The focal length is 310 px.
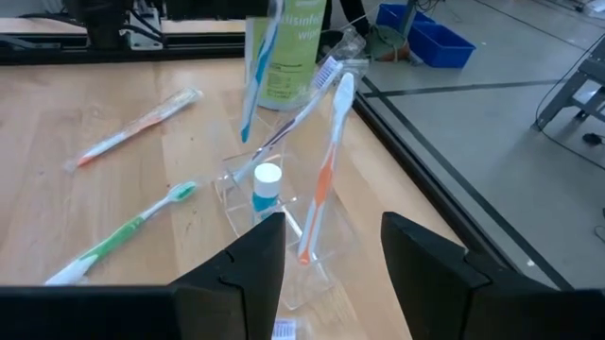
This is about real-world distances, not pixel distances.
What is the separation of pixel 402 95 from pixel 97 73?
7.155ft

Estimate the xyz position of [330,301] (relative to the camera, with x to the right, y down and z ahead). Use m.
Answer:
(0.024, 0.120, 0.281)

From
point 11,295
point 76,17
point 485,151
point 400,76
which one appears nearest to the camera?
point 11,295

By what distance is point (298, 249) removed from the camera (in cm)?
31.3

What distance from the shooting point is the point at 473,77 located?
2751 millimetres

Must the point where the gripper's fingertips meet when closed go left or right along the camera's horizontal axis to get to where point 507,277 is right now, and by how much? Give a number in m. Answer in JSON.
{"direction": "right", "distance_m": 0.031}

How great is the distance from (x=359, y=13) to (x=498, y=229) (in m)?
2.18

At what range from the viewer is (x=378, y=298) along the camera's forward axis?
0.947 feet

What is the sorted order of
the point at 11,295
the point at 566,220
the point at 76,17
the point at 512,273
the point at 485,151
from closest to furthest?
the point at 11,295 → the point at 512,273 → the point at 76,17 → the point at 566,220 → the point at 485,151

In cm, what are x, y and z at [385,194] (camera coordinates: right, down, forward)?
(10.3, 2.8, 38.9)

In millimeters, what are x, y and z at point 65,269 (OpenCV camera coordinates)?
(-205, 84, 260)

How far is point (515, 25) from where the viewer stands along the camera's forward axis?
4128 millimetres

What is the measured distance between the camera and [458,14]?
4.05 meters

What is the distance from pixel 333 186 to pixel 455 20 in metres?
4.39

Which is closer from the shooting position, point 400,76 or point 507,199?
point 507,199

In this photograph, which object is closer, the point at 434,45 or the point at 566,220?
the point at 566,220

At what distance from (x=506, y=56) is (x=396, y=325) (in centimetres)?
389.1

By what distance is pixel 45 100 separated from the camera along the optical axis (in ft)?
1.38

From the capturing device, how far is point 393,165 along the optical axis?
43.0cm

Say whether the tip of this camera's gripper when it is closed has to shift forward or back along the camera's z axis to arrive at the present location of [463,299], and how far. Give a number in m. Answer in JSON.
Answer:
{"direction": "back", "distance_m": 0.049}

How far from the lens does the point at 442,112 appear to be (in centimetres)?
223.7

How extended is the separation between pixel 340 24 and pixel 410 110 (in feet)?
4.10

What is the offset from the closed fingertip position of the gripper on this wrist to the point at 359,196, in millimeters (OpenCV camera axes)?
(59, 12, 270)

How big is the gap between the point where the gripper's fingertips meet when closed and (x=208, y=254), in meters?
0.22

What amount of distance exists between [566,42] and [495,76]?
2012 mm

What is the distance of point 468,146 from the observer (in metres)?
1.98
